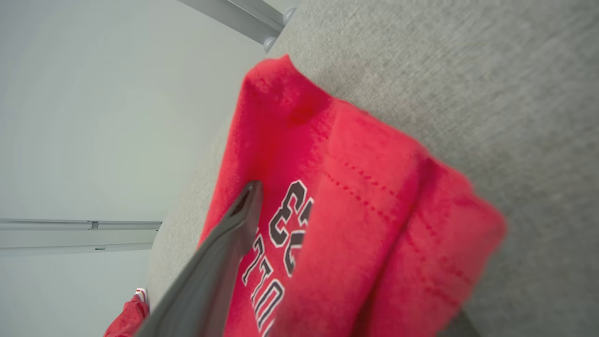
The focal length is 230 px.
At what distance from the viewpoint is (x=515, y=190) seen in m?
0.055

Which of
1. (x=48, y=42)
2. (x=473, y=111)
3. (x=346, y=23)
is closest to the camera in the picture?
(x=473, y=111)

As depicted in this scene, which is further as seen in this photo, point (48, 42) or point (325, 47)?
point (48, 42)

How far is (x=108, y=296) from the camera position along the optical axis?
2.784 feet

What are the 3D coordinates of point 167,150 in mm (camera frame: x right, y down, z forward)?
(-424, -52, 736)

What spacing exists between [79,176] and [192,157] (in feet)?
1.213

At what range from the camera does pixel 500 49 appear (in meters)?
0.061

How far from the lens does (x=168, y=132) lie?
0.665 m

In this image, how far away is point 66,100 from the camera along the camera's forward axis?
0.497 meters

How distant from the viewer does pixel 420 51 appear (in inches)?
3.10

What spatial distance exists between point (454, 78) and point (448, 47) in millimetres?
12

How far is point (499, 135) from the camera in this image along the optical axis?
5.9cm

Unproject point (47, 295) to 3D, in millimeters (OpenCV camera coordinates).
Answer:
(-880, 450, 746)

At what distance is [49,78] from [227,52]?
368 mm

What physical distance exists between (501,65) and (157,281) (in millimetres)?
501

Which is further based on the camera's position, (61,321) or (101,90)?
(61,321)

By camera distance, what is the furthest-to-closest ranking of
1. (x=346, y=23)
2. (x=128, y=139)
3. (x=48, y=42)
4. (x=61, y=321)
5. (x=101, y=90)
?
(x=61, y=321), (x=128, y=139), (x=101, y=90), (x=48, y=42), (x=346, y=23)

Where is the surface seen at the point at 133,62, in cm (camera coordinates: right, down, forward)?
(-34.2, -21.7, 46.4)

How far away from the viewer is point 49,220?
2.860 ft

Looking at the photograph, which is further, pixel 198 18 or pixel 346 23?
pixel 198 18

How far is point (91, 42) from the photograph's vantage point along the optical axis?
411 mm

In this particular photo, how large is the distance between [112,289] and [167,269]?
32.24 inches

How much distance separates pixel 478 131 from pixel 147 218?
4.517 ft
